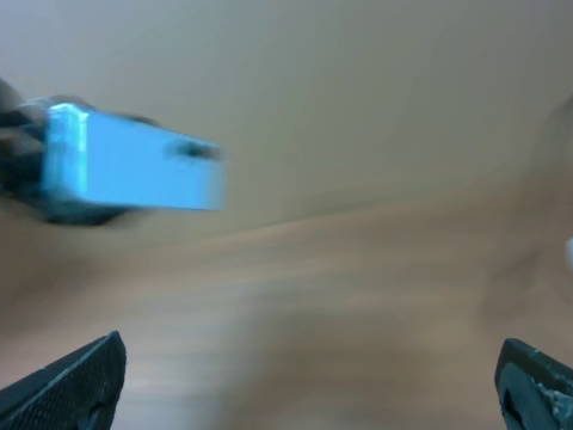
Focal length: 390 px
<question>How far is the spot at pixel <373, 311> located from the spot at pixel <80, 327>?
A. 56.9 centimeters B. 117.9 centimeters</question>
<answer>A. 56.9 centimeters</answer>
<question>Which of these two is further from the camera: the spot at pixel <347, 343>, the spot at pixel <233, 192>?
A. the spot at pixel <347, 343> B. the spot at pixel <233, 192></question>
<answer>B. the spot at pixel <233, 192></answer>
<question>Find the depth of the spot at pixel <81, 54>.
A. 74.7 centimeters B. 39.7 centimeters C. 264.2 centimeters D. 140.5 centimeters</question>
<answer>A. 74.7 centimeters</answer>
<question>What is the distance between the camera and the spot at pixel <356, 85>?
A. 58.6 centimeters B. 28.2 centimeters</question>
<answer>A. 58.6 centimeters</answer>
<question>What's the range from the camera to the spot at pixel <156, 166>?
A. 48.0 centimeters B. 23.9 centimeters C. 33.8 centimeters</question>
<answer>C. 33.8 centimeters</answer>
